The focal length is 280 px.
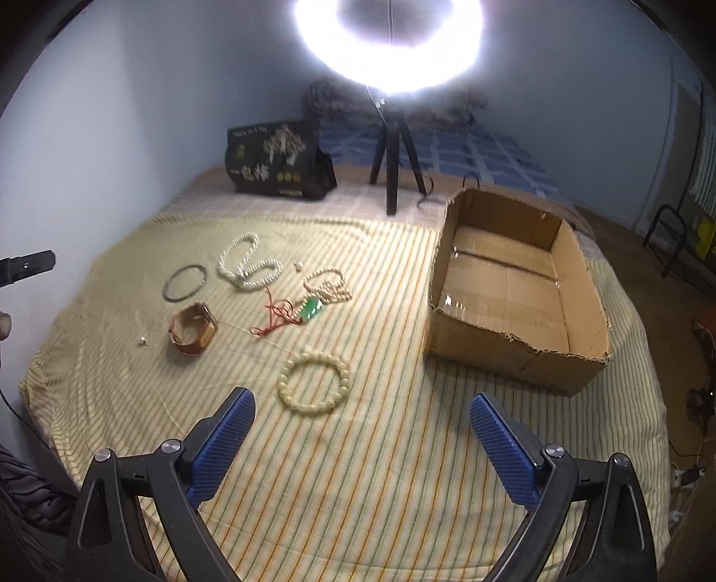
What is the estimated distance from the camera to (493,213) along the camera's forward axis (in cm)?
35.1

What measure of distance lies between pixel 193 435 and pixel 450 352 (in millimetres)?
191

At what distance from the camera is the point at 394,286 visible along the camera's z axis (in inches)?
11.81

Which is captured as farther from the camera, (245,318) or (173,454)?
(245,318)

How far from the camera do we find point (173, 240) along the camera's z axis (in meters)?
0.39

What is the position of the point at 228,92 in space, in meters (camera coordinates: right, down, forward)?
(-0.401, -0.666, 0.564)

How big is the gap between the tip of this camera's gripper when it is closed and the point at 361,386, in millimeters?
98

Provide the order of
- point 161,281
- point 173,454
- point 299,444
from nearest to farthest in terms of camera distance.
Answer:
point 173,454, point 299,444, point 161,281

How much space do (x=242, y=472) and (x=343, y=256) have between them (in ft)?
0.87

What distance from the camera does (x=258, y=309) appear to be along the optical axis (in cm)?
28.4

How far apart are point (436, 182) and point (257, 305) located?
43.8cm

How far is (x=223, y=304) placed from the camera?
0.962 feet

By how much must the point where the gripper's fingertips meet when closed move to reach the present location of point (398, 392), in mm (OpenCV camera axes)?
(30, 31, 90)

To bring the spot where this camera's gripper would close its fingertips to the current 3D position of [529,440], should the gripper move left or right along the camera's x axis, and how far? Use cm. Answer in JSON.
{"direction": "right", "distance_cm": 5.3}

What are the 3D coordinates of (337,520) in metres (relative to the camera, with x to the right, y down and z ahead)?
(-0.016, 0.147, 0.151)

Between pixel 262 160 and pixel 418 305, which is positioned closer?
pixel 418 305

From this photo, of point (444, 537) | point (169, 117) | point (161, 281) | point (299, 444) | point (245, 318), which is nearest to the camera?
point (444, 537)

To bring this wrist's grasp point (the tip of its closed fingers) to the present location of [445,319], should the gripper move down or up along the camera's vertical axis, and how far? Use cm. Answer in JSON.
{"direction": "up", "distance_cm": 3.1}

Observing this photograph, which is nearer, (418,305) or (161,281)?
(418,305)

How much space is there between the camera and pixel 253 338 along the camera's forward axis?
259mm

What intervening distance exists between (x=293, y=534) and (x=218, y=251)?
370 millimetres

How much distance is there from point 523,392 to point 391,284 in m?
0.18

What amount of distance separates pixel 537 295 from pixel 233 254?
0.40 meters

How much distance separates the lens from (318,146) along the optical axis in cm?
39.5

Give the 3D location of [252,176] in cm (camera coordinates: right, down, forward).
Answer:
(-21.3, -26.6, 46.7)

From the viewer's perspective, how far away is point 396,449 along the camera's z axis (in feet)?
0.61

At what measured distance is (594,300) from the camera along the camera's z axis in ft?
0.67
